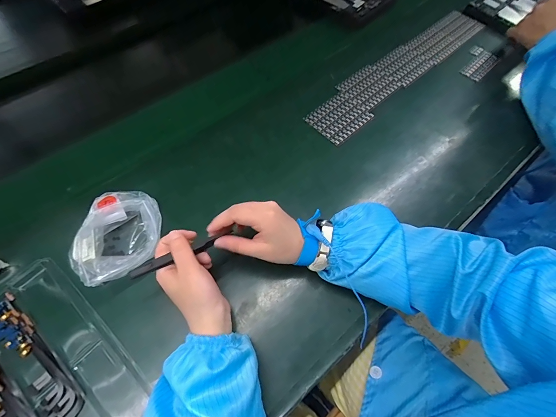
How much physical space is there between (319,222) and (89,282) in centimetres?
26.9

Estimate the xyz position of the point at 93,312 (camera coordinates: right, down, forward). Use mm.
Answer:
(-224, 125, 346)

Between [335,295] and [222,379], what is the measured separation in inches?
6.56

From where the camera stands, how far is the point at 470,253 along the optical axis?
32.8 centimetres

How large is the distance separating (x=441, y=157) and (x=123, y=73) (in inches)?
33.47

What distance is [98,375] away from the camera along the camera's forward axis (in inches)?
12.56

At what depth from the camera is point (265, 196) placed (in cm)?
45.3

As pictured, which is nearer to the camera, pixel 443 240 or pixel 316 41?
pixel 443 240

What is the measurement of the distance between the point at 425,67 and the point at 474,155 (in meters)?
0.214

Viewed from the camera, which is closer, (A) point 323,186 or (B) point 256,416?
(B) point 256,416

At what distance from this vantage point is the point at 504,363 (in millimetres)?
287

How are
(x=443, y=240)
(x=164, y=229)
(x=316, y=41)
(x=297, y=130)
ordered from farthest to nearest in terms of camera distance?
(x=316, y=41) > (x=297, y=130) > (x=164, y=229) > (x=443, y=240)

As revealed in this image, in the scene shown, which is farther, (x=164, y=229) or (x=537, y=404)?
(x=164, y=229)

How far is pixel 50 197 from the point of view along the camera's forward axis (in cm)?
43.3

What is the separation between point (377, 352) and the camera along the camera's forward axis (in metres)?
0.506

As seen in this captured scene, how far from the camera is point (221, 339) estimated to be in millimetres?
288

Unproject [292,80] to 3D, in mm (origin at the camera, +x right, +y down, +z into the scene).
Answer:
(27, -242, 541)

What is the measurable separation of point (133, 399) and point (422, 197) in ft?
1.499

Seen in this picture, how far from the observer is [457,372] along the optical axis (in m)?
0.486

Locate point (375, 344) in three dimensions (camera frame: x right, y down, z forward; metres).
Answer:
(0.177, 0.246, 0.518)

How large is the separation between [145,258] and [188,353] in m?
0.129

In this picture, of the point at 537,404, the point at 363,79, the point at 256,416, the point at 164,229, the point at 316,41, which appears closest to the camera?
the point at 537,404

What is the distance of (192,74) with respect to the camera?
0.950m
